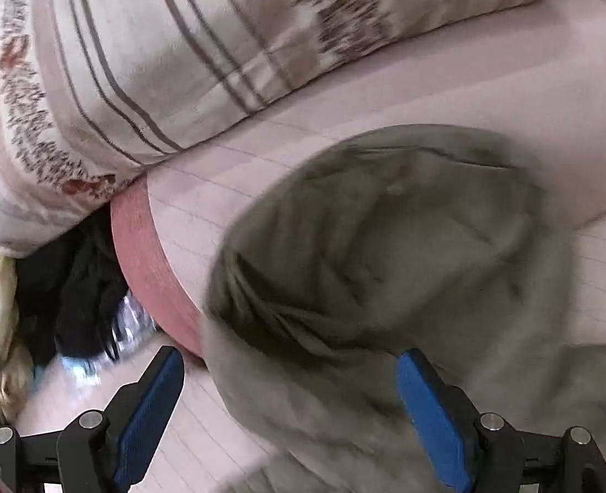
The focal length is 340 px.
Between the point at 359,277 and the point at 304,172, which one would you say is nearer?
the point at 304,172

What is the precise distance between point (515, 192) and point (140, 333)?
460mm

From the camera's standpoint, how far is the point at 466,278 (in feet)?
0.755

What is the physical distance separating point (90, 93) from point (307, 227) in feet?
0.669

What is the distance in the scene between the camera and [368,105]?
258 mm

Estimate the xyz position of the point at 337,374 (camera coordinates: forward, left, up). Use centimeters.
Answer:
(22.6, -2.5, -9.0)

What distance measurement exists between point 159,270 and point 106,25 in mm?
239

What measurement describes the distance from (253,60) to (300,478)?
345mm

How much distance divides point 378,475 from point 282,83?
1.055ft

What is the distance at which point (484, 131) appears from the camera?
0.635 ft

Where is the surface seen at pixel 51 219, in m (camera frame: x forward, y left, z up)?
(0.316, 0.294, 0.035)

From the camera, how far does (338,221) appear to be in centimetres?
20.4

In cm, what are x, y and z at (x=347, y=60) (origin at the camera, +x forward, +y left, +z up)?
(25.2, -3.8, 15.6)

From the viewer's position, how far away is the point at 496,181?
199mm

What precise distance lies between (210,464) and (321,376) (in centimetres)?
21.6

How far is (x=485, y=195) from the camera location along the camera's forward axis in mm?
207

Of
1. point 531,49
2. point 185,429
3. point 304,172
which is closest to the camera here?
point 304,172

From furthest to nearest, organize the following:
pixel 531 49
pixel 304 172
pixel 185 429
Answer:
pixel 185 429 → pixel 531 49 → pixel 304 172

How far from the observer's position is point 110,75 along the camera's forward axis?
0.205 metres

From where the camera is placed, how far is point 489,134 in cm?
19.2

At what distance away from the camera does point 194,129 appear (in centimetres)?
26.9

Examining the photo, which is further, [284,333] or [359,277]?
[359,277]

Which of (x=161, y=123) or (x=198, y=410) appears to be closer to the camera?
(x=161, y=123)
